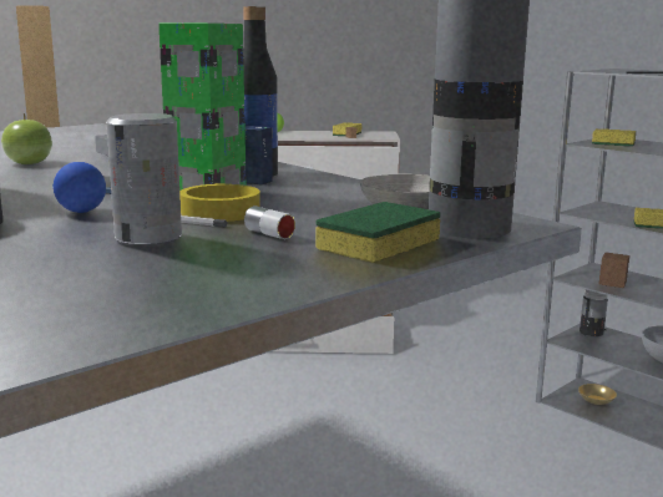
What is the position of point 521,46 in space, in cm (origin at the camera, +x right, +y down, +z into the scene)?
(18.3, -19.5, 75.0)

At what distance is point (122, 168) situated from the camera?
719 millimetres

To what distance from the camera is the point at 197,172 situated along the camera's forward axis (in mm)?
930

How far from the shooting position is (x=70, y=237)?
30.42 inches

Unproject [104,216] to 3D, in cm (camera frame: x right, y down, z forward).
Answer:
(-25.6, -3.7, 86.0)

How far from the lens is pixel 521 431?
221.5 cm

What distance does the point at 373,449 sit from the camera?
211.0cm

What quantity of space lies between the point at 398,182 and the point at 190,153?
256mm

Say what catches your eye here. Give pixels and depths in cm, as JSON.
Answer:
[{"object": "ball", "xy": [79, 187], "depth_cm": 84.2}, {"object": "battery", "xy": [269, 222], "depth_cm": 76.8}, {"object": "can", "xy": [145, 178], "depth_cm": 72.0}]

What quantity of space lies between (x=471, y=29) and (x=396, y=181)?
25.3cm

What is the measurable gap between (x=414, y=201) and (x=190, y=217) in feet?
0.805

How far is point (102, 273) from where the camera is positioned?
661 millimetres

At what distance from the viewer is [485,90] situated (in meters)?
0.744

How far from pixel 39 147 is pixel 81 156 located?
0.358 feet

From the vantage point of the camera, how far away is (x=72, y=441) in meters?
2.121
